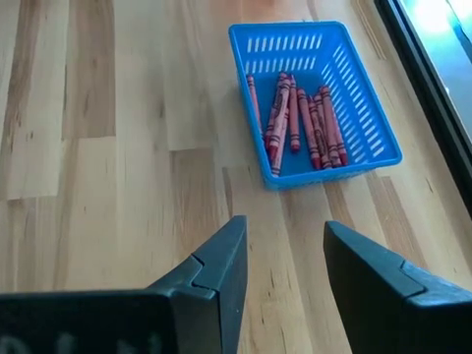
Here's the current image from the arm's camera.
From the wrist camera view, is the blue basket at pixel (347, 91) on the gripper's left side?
Nope.
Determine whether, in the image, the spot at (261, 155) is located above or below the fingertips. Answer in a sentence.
The spot at (261, 155) appears above the fingertips in the image.
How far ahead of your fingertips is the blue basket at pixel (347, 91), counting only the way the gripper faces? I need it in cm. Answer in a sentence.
In the gripper's forward direction, the gap from the tips to the blue basket at pixel (347, 91) measures 21.6 cm.
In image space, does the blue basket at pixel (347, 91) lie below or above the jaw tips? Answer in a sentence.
In the image, the blue basket at pixel (347, 91) is above the jaw tips.
